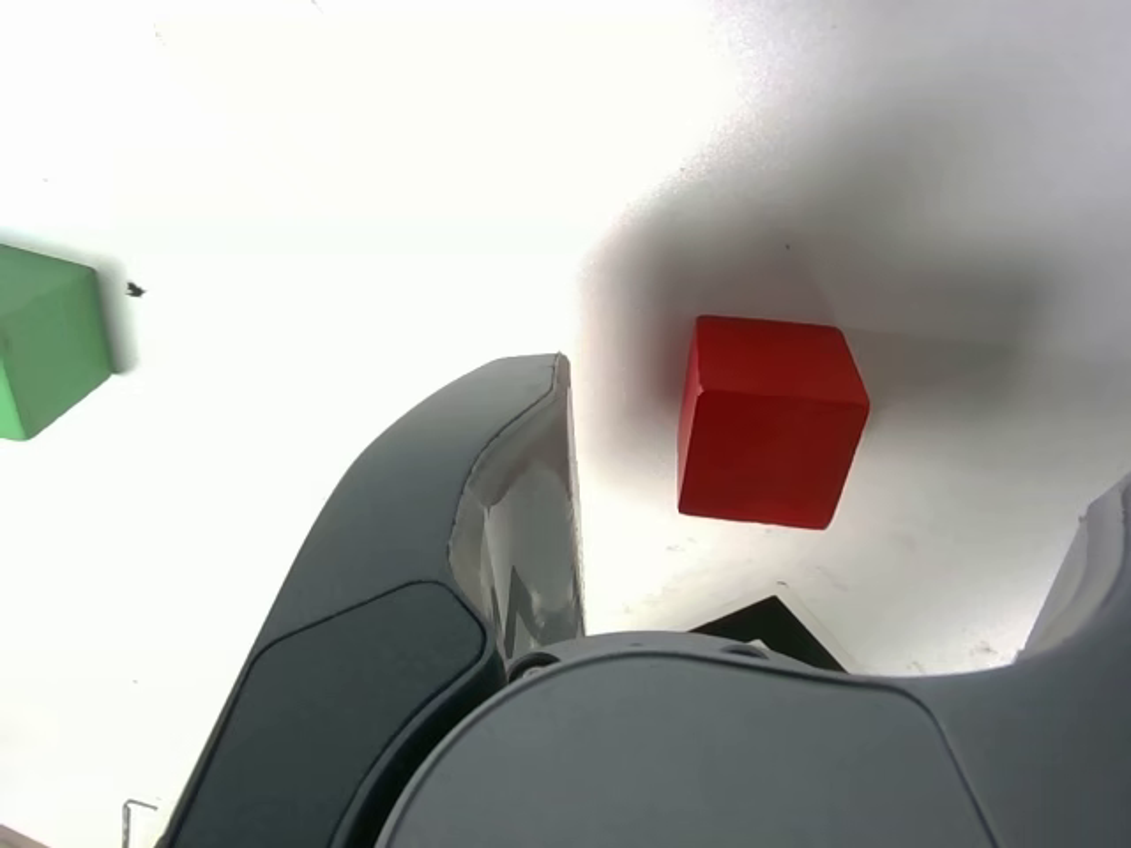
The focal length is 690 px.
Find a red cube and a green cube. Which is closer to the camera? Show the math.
Red cube: at (774, 421), depth ≈ 16.4 cm
Green cube: at (45, 338), depth ≈ 19.9 cm
Comparison: 16.4 < 19.9
Closer: red cube
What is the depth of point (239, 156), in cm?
18.4
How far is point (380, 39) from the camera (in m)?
0.163
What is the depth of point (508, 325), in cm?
20.3
